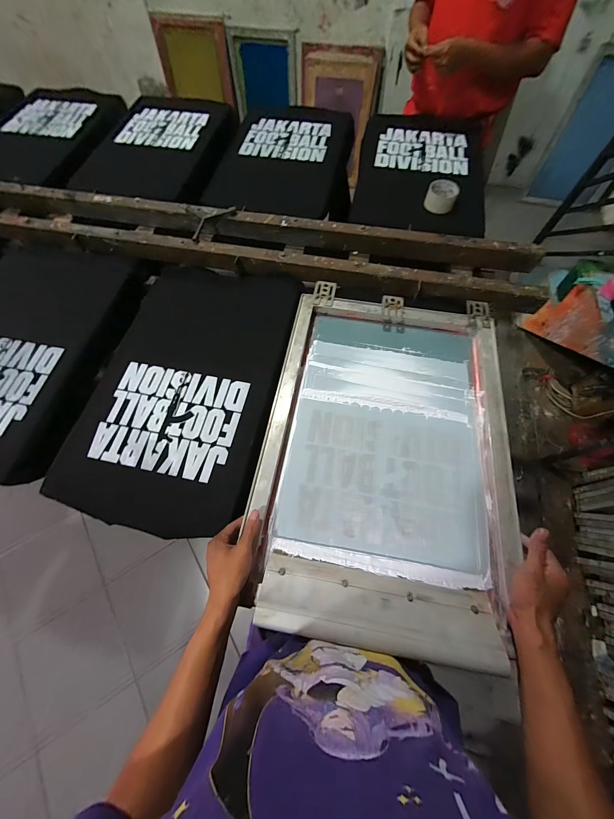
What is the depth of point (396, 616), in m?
0.420
